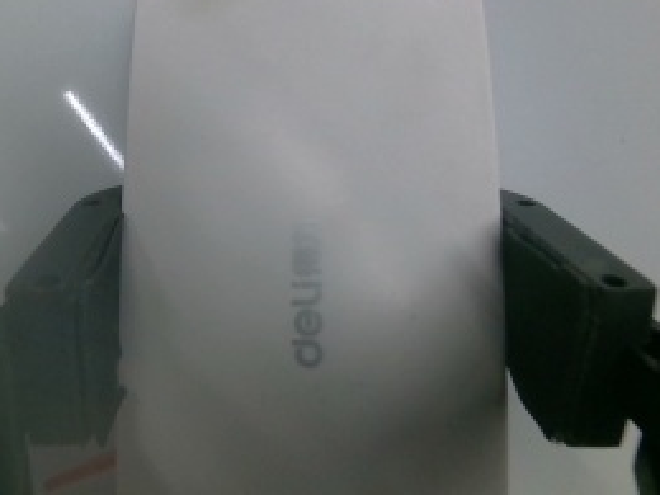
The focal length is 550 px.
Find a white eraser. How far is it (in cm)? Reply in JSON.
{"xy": [313, 328], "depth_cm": 8.3}
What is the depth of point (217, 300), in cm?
8.4
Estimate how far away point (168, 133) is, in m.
0.089
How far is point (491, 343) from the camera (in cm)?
8.3
